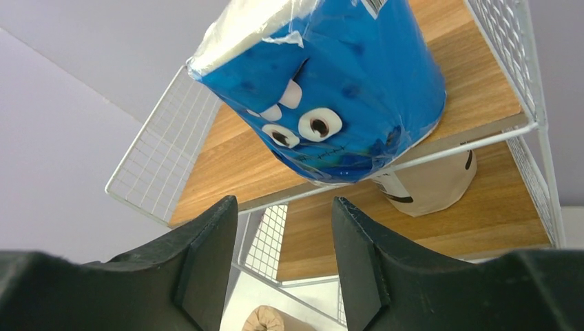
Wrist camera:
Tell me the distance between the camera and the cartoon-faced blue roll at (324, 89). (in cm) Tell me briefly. I'd say 13.1 centimeters.
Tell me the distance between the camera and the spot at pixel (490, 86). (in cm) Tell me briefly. I'd say 15.8 centimeters.
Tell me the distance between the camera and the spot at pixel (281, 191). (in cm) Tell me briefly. I'd say 21.8 centimeters.
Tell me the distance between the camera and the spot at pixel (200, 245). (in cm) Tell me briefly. I'd say 8.7 centimeters.
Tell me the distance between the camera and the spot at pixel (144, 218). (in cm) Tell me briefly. I'd say 68.6 centimeters.
